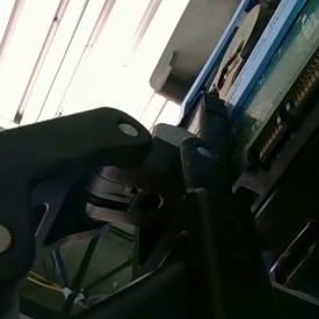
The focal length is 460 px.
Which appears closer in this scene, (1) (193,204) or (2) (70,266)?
(1) (193,204)

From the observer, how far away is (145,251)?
10.9 centimetres

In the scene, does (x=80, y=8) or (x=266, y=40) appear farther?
(x=80, y=8)

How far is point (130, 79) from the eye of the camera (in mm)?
519

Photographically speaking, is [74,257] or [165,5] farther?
[74,257]

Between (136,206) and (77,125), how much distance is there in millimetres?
24

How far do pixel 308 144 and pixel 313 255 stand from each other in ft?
0.096

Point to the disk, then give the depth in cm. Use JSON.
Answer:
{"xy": [298, 71], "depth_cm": 12.1}

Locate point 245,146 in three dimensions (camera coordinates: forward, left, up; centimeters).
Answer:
(13.2, -2.5, 0.4)

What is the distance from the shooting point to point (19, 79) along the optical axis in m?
0.540

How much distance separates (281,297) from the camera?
86 millimetres

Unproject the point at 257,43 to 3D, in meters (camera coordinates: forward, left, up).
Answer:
(0.167, -0.036, 0.043)

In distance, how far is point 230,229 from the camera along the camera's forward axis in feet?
0.290

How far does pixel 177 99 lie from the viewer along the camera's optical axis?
487 mm

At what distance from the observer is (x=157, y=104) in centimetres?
52.9

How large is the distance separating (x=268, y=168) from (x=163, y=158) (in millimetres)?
29

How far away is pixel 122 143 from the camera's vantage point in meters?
0.107

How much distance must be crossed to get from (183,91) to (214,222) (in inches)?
16.16
